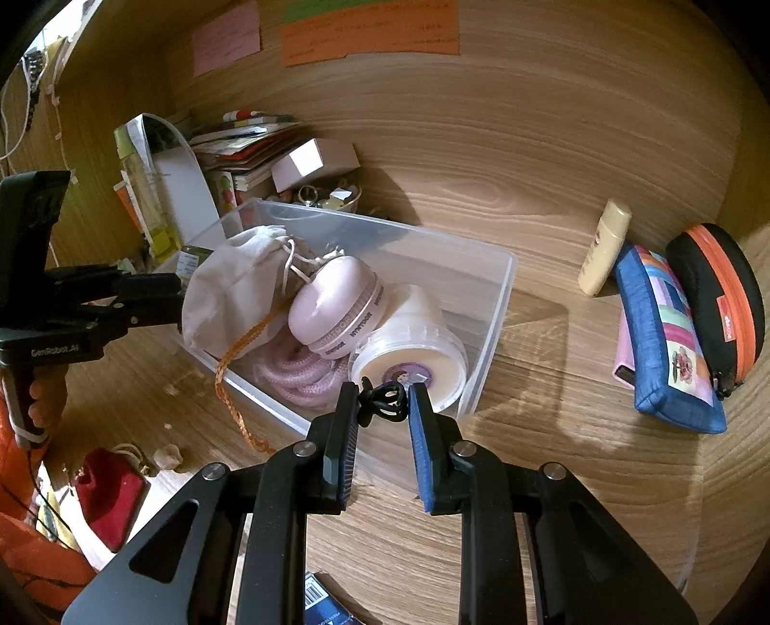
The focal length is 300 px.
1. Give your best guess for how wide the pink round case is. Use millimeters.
57 millimetres
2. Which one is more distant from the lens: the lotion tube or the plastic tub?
the lotion tube
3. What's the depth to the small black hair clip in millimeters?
118 millimetres
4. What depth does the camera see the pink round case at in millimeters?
154 millimetres
